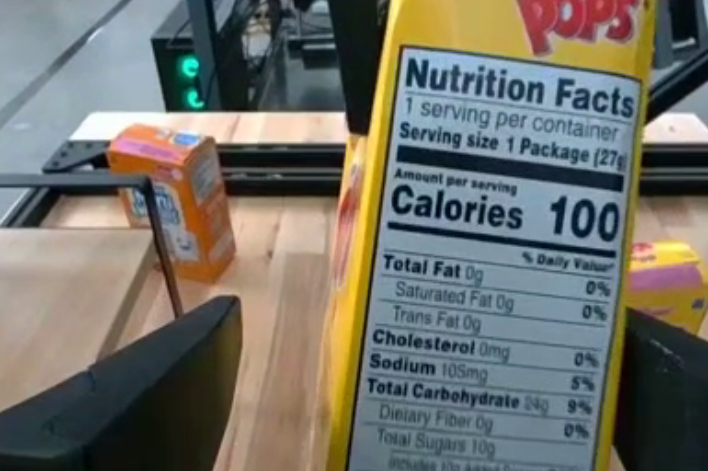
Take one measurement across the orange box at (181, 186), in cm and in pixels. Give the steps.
Real size ~ 13.5 cm
Opposite edges: (144, 126), (229, 263)
Size in the image = sqrt((229 - 144)**2 + (263 - 126)**2) = 161 px
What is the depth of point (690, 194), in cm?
60.4
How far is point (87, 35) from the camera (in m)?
3.382
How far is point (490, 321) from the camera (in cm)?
8.2
